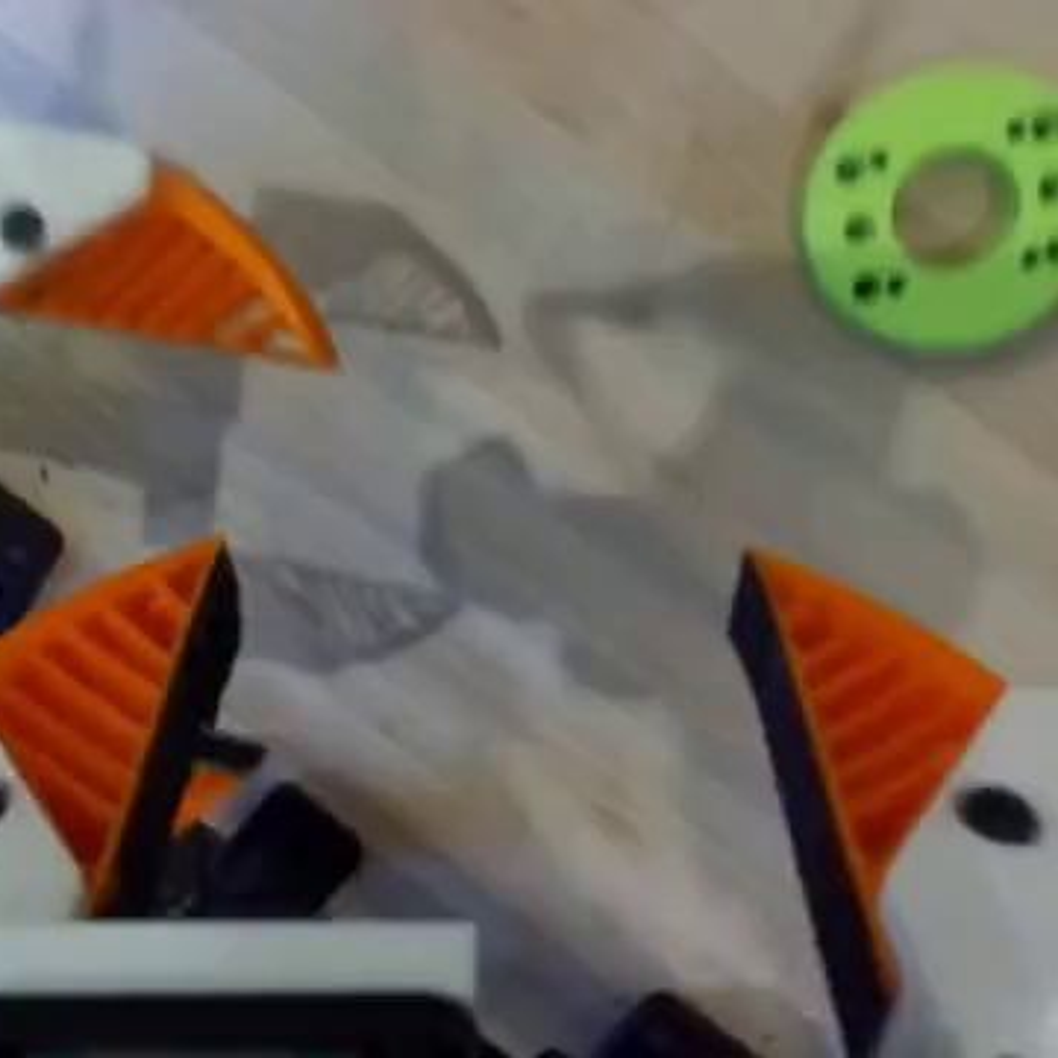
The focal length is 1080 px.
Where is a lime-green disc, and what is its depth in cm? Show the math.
Location: (968, 113)
Edges: (893, 87), (1016, 332)
Apparent span = sqrt((1016 - 893)**2 + (332 - 87)**2) = 274 px
Real span ~ 8.6 cm
Depth = focal length * real span / apparent span = 1080 * 8.6 / 274 = 33.9 cm
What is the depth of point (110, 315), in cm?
24.2
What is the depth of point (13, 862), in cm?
11.3
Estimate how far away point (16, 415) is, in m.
0.429
